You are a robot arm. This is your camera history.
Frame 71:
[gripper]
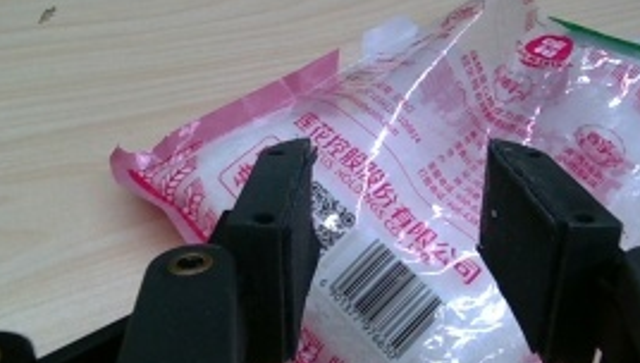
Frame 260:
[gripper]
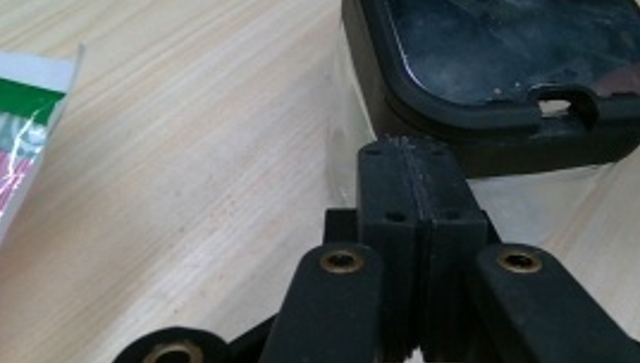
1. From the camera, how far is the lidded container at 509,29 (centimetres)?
11.9 centimeters
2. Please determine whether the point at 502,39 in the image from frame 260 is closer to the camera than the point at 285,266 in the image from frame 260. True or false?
true
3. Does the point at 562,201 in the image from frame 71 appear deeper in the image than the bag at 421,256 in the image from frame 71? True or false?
false
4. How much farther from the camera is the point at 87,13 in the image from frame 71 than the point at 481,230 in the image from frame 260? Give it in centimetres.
20.7 centimeters
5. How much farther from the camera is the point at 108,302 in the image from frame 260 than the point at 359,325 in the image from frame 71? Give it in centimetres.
2.2 centimeters
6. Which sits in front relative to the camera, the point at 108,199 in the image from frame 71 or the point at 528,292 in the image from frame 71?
the point at 528,292 in the image from frame 71
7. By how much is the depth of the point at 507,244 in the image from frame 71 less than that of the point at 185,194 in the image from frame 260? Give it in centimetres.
9.7 centimeters
